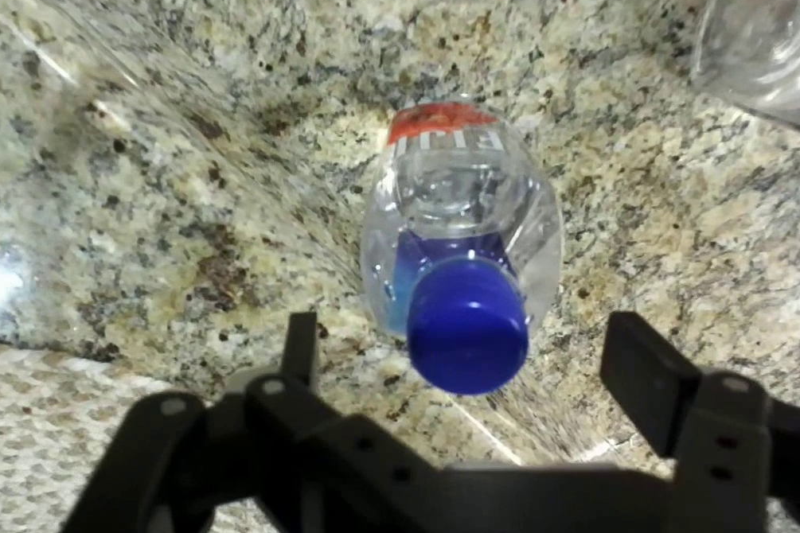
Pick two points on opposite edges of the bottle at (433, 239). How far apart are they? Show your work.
Actual size ≈ 6.8 cm
Opposite edges: (364, 221), (558, 274)
Size in pixels = sqrt((558 - 364)^2 + (274 - 221)^2) = 201 px
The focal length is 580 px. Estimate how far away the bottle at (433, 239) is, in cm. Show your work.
Distance = focal length * actual size / size in pixels = 580 * 6.8 / 201 = 19.6 cm
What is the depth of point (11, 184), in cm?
20.8
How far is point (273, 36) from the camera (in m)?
0.29
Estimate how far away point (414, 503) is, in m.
0.08
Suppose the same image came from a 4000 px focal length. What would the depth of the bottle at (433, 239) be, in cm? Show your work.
Distance = focal length * actual size / size in pixels = 4000 * 6.8 / 201 = 135.3 cm
